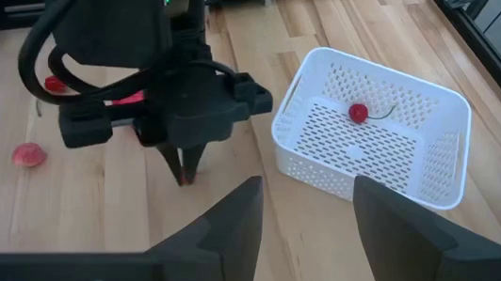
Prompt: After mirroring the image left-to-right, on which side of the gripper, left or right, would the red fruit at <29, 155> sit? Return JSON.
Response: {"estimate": "right"}

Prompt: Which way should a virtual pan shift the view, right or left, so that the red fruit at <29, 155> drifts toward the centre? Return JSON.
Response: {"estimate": "left"}

